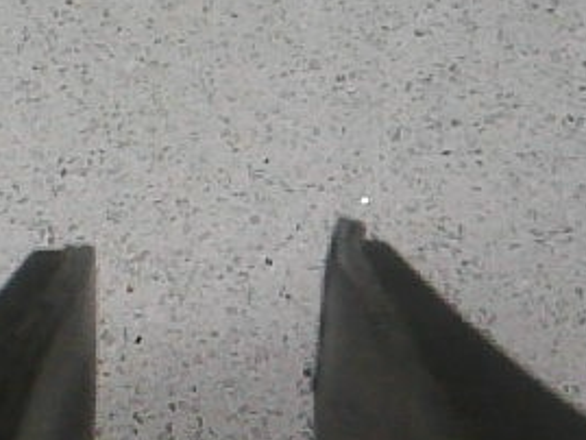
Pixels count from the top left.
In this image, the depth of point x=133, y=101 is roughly 0.333 m.
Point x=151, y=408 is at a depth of 0.299 m.
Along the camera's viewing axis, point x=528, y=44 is 0.350 m out.
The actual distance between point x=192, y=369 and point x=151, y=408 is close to 0.015 m.
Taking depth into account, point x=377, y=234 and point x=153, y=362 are 0.075 m apart.
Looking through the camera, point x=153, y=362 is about 0.303 m away.
